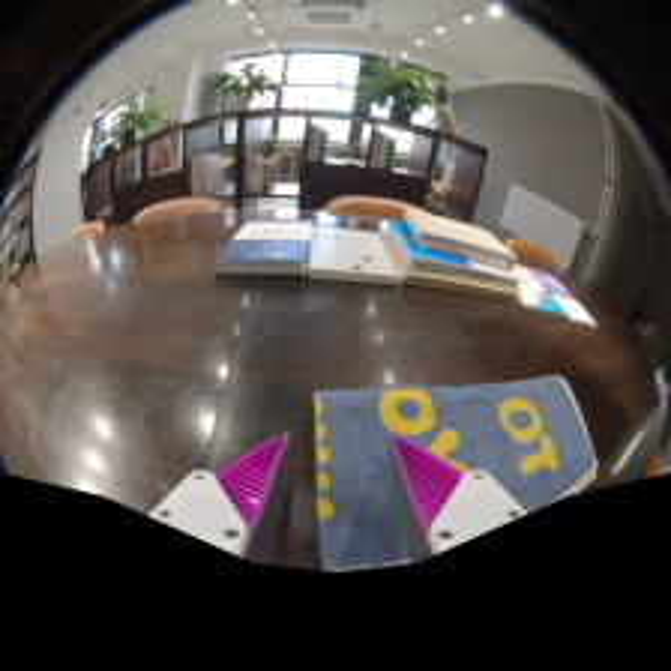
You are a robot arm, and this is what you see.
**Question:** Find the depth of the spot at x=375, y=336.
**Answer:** About 0.324 meters.

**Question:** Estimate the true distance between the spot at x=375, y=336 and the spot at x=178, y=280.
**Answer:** ~0.339 meters

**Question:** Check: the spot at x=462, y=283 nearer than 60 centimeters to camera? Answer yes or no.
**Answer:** Yes.

